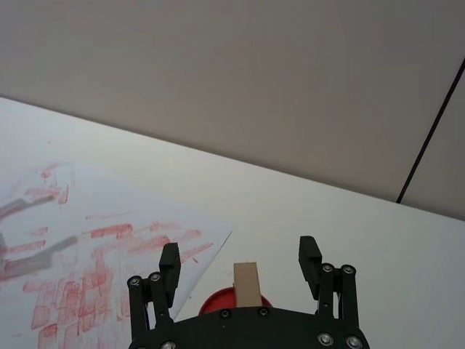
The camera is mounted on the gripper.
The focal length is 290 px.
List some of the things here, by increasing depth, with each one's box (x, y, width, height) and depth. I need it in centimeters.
1. red round dish: [199, 287, 73, 28], 23.4 cm
2. white paper sheet: [0, 164, 231, 185], 28.8 cm

